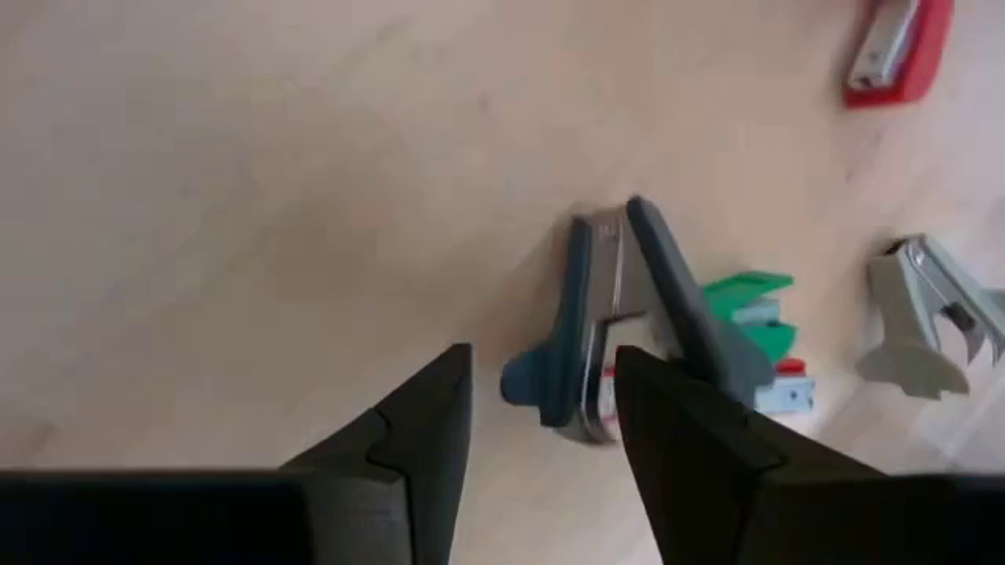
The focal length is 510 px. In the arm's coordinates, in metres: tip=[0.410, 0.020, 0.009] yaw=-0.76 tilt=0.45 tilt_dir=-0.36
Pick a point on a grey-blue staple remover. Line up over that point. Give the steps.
Grey-blue staple remover: at (606, 322)
Where the gripper would land: (509, 342)
Gap right in the image ≈ 0.017 m
Gap up in the image ≈ 0.008 m
Image right, in the arm's axes = (cos(yaw), sin(yaw)) = (cos(-0.76), sin(-0.76)) = (0.725, -0.689)
Image up, in the arm's axes = (-sin(yaw), cos(yaw)) = (0.689, 0.725)
Move = gap right × image right + gap up × image up = 0.017 × (0.725, -0.689) + 0.008 × (0.689, 0.725) = (0.018, -0.006) m
Goal = tip + move = (0.410, 0.020) + (0.018, -0.006) = (0.428, 0.014) m
Distance to move = √(0.018² + (-0.006)²) = 0.019 m
Lined up already (within 0.02 m)? 0.019 < 0.02, so yes
